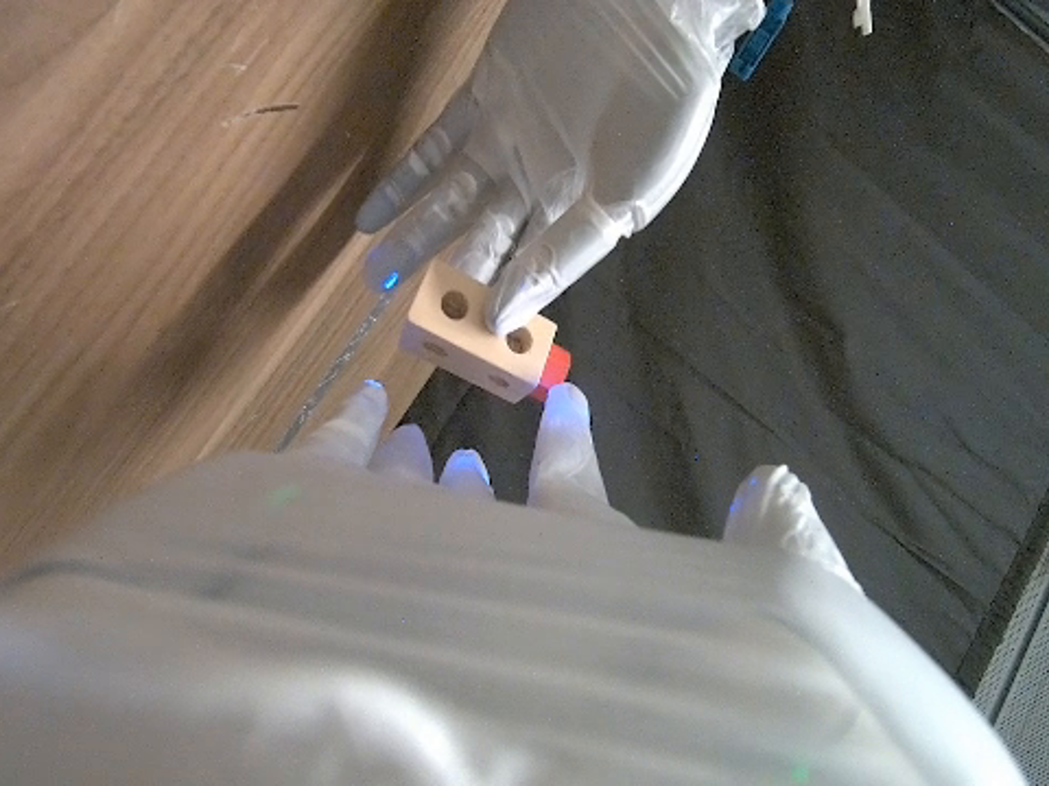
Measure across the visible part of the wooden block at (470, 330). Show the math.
Actual span ≈ 6.2 cm
Edge pixels: (411, 301), (546, 368)
Span in pixels = √((546 - 411)² + (368 - 301)²) = 151 px
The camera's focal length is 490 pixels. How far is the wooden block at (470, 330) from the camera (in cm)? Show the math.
Distance from the camera = focal length × actual span / span in pixels = 490 × 6.2 / 151 = 20.1 cm
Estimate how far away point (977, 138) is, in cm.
74.7
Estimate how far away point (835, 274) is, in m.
0.711
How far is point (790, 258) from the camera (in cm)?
71.0
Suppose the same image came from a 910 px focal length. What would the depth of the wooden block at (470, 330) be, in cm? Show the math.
Distance from the camera = focal length × actual span / span in pixels = 910 × 6.2 / 151 = 37.4 cm
